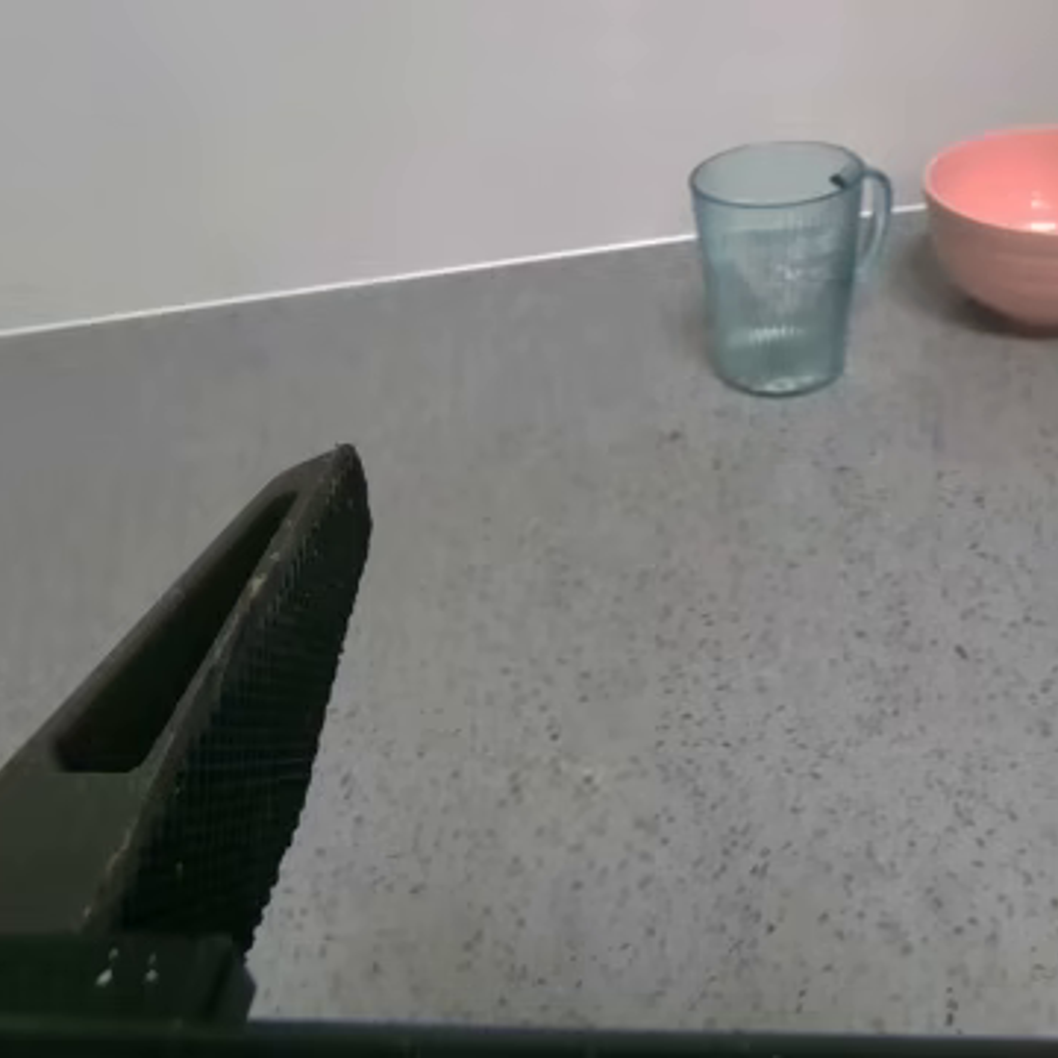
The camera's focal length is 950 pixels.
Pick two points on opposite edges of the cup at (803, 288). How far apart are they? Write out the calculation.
Physical size ≈ 13.0 cm
Opposite edges: (786, 143), (816, 388)
Size in the image = √((816 - 786)² + (388 - 143)²) = 247 px
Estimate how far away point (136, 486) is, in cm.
51.2
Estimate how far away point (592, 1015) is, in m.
0.272
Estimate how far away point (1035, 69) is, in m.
0.610
